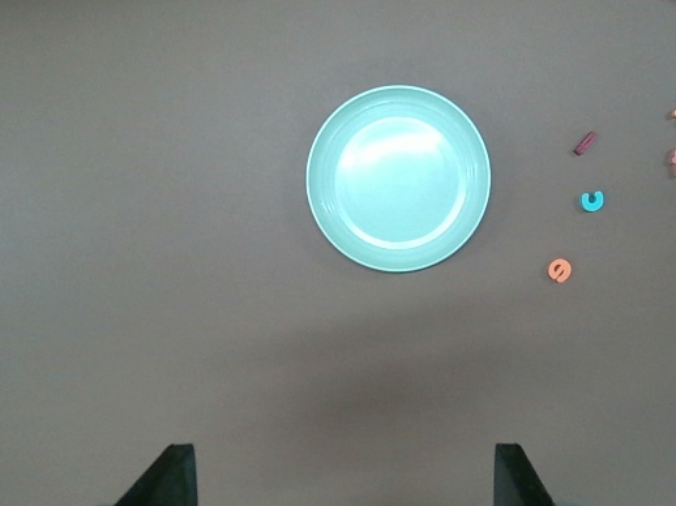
| the green plate located at x=398, y=166 lateral side relative to the gripper | right |
| in-hand camera vertical offset from the gripper's centerline to the green plate located at x=398, y=166 (m; positive means down) | -0.135 |
| the green plate located at x=398, y=166 ahead of fingertips along the gripper's axis (m) | 0.406 |
